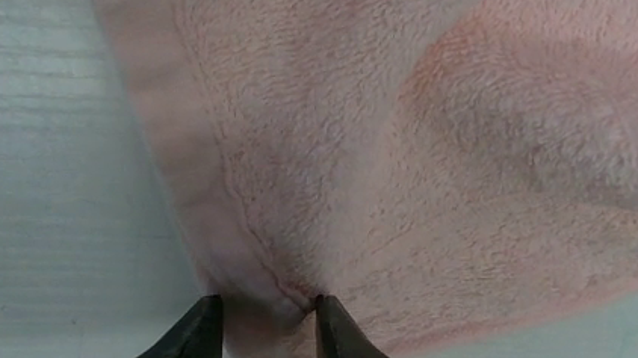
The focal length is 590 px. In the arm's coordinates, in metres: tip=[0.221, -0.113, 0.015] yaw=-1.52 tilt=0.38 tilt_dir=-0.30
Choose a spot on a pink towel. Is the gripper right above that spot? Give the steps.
Pink towel: pixel (452, 80)
Where the gripper would land: (268, 291)
Gap right in the image ≈ 0.041 m
Gap up in the image ≈ 0.055 m
Image right, in the arm's axes = (cos(yaw), sin(yaw)) = (cos(-1.52), sin(-1.52)) = (0.051, -0.999)
Image up, in the arm's axes = (-sin(yaw), cos(yaw)) = (0.999, 0.051)
Move = gap right × image right + gap up × image up = 0.041 × (0.051, -0.999) + 0.055 × (0.999, 0.051) = (0.057, -0.038) m
Target = tip + move = (0.221, -0.113) + (0.057, -0.038) = (0.278, -0.151) m
Distance to move = √(0.057² + (-0.038)²) = 0.069 m
Lined up (within 0.02 m)? 0.069 ≥ 0.02, so no
